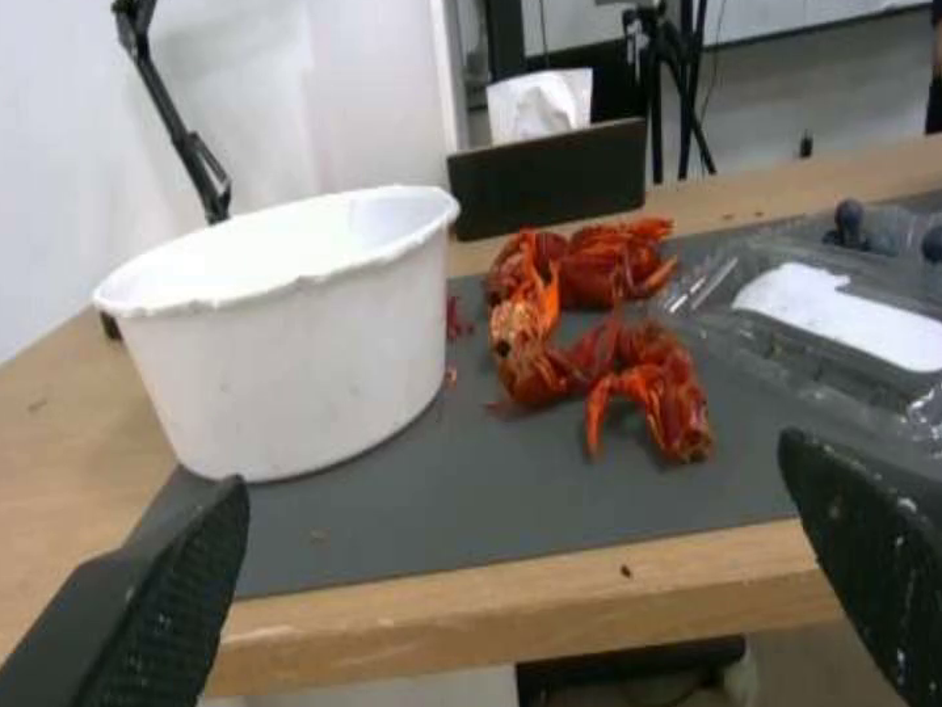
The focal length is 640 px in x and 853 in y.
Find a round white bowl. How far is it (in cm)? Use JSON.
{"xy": [286, 325], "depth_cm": 32.7}
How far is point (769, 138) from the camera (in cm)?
266.8
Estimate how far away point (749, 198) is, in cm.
69.7
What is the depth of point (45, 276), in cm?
90.1
